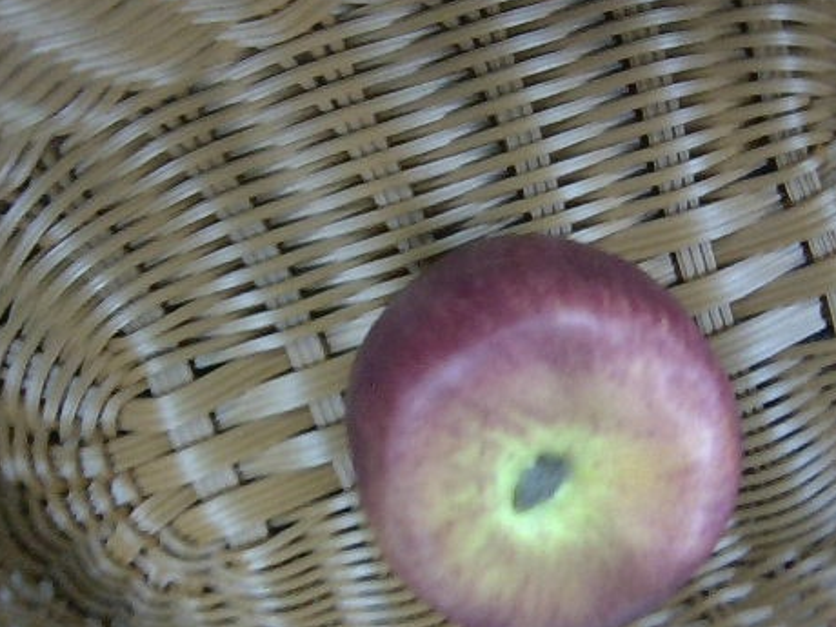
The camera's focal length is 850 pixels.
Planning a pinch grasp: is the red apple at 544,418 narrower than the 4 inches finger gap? Yes.
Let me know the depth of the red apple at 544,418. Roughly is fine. 6 inches.
